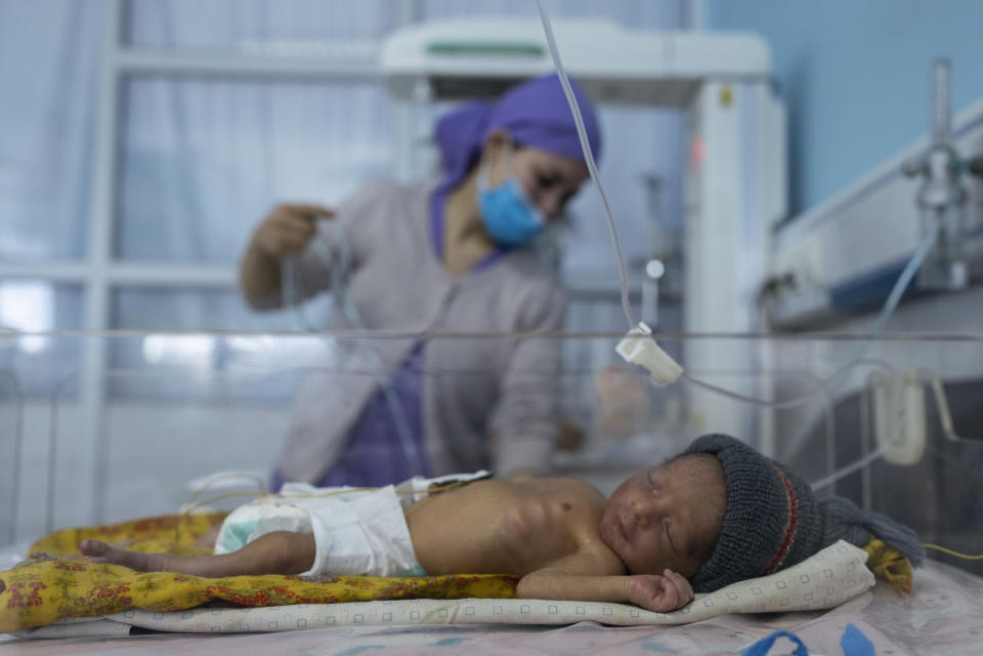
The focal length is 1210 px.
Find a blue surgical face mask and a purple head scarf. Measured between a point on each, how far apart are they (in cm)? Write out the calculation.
Blue surgical face mask: at (508, 211), depth ≈ 166.5 cm
Purple head scarf: at (520, 120), depth ≈ 164.8 cm
Offset across the image ≈ 12.4 cm
Depth offset = 166.5 − 164.8 = 1.7 cm
Total distance = √(offset across the image² + depth offset²) = √(12.4² + 1.7²) = 12.5 cm
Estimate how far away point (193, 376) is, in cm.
147.0
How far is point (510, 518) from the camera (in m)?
1.19
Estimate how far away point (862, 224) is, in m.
1.64
